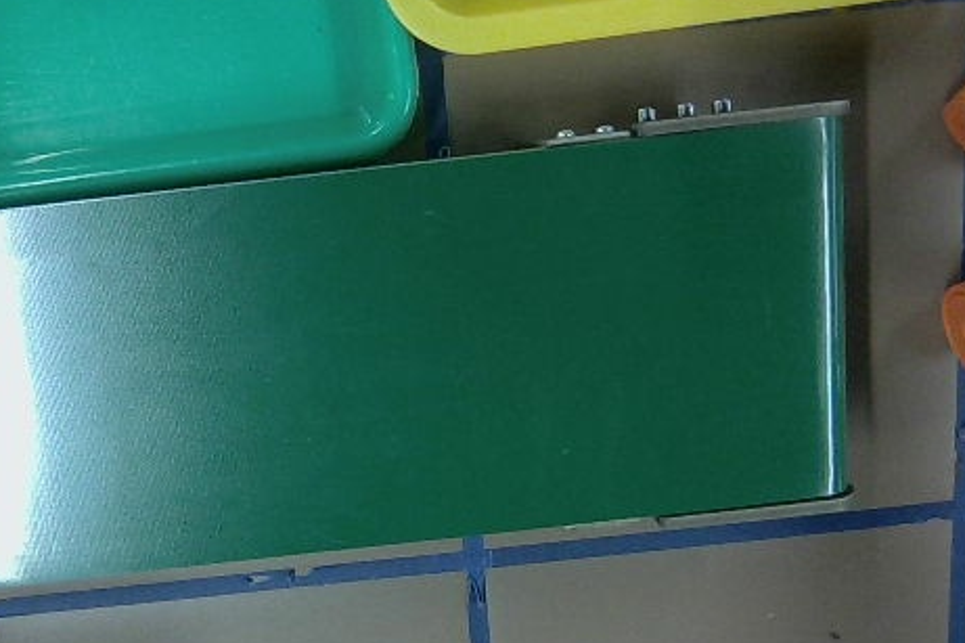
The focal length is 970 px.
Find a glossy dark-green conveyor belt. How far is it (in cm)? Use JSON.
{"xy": [518, 340], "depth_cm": 37.6}
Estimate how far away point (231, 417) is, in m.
0.382
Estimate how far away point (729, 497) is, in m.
0.390
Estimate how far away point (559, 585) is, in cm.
47.6
